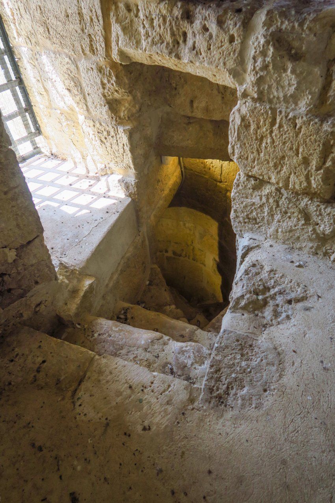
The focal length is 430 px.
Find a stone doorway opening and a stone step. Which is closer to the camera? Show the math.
Stone doorway opening: pixel (199, 236), depth ≈ 407.6 cm
Stone step: pixel (141, 348), depth ≈ 224.2 cm
Compare the depths: 224.2 < 407.6
Closer: stone step
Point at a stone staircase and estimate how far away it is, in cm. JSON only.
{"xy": [151, 333], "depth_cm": 231.6}
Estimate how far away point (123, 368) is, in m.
1.940
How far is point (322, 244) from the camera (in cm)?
203.4
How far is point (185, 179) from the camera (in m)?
3.765
